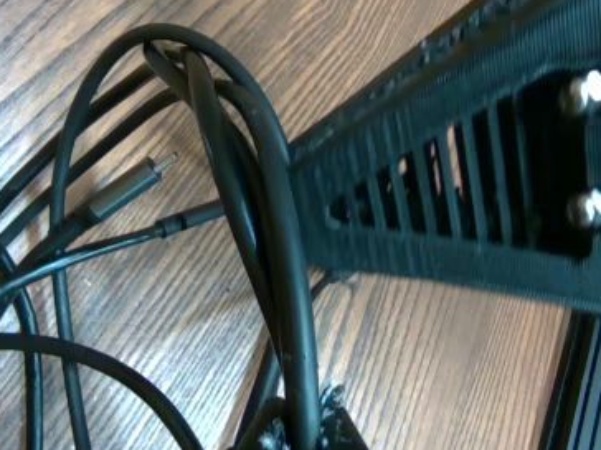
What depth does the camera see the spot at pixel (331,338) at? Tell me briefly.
The spot at pixel (331,338) sits 0.257 meters from the camera.
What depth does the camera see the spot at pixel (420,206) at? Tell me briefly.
The spot at pixel (420,206) sits 0.100 meters from the camera.
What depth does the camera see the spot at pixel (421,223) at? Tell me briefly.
The spot at pixel (421,223) sits 0.101 meters from the camera.
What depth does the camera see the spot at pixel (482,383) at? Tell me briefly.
The spot at pixel (482,383) sits 0.324 meters from the camera.
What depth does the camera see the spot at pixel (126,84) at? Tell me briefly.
The spot at pixel (126,84) sits 0.210 meters from the camera.
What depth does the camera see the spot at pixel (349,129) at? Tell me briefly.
The spot at pixel (349,129) sits 0.098 meters from the camera.
